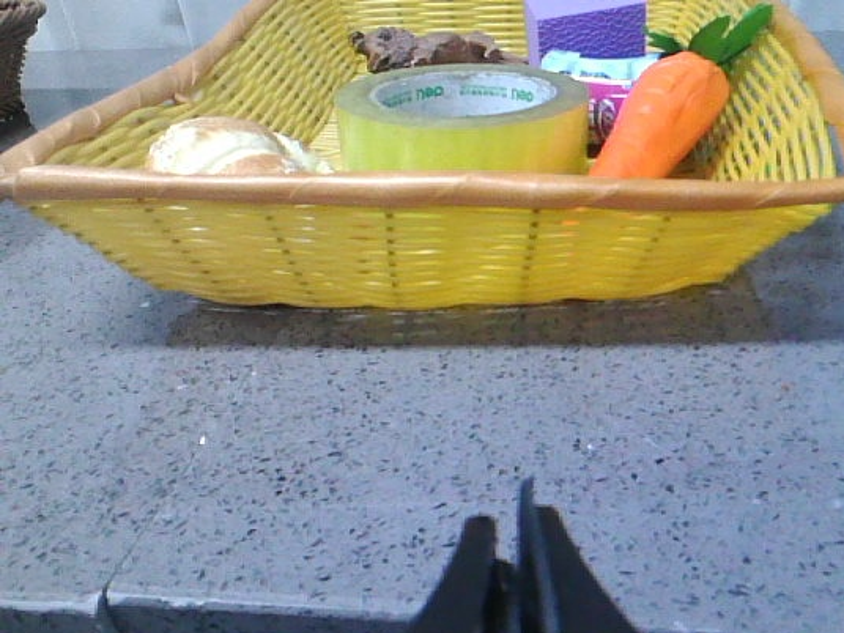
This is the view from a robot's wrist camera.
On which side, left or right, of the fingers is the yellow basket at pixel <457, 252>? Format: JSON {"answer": "left"}
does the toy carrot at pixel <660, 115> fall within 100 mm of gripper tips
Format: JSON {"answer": false}
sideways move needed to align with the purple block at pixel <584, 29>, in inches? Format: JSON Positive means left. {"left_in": -1.6}
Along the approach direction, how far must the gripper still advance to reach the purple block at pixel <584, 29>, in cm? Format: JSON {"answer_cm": 35.6}
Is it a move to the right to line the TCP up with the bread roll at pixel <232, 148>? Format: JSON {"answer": false}
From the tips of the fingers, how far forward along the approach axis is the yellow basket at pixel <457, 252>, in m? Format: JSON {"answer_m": 0.154}
